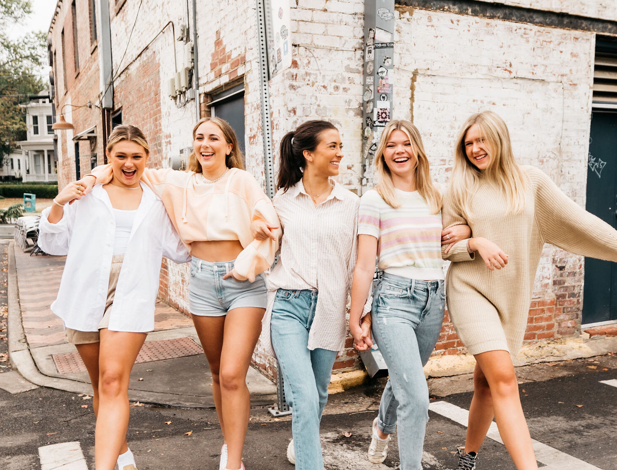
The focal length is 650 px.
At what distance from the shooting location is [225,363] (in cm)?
316

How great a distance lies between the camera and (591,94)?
633 centimetres

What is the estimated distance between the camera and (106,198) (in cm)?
321

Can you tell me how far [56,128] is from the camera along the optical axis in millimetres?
20248

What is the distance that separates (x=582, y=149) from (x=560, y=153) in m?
0.29

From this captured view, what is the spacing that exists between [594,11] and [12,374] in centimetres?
641

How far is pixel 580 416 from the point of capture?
471cm

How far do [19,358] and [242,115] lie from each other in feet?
10.5

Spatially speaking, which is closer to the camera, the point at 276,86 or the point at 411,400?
the point at 411,400

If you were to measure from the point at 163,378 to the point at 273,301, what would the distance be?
273 centimetres

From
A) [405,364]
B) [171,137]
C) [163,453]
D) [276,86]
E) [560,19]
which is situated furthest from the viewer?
[171,137]

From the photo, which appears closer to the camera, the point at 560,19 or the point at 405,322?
the point at 405,322

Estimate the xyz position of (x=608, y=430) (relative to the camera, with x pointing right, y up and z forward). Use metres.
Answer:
(2.07, -1.36, 4.41)

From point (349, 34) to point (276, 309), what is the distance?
2.78 m

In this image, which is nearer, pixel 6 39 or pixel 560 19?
pixel 560 19

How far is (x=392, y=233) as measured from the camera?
314 cm

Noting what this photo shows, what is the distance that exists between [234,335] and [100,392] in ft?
2.23

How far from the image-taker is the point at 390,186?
320cm

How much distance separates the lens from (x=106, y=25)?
12.2 metres

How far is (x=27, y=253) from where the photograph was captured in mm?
16559

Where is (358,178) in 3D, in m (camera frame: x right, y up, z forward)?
(0.40, 0.45, 5.21)

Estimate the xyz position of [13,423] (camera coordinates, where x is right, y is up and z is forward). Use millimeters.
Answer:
(-2098, -1345, 4548)

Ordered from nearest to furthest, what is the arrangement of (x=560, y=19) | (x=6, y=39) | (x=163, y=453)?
(x=163, y=453) < (x=560, y=19) < (x=6, y=39)
